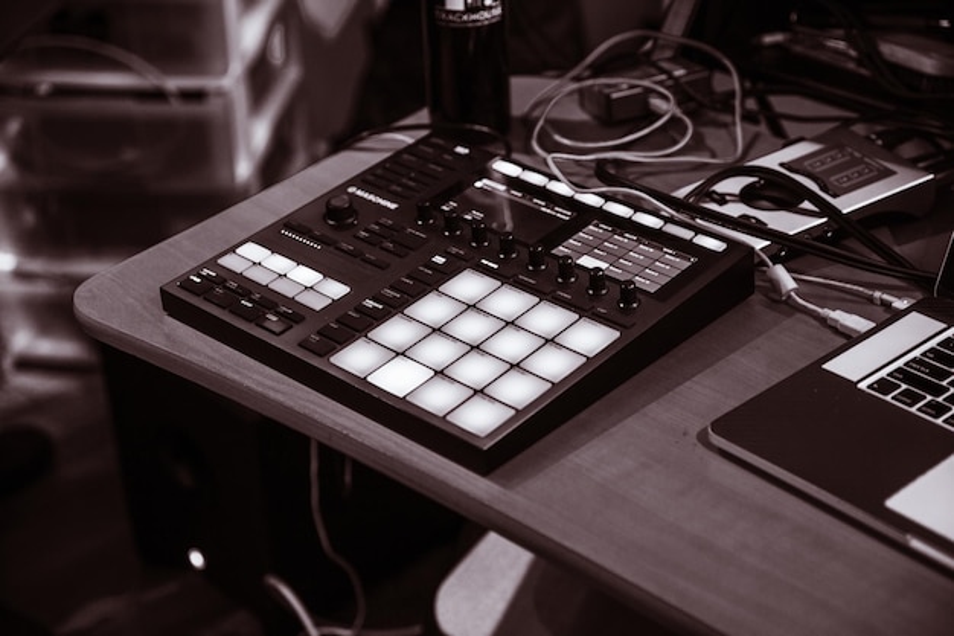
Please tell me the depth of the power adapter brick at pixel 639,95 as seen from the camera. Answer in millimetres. About 1561 millimetres
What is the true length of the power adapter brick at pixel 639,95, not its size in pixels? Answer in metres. About 0.111 metres
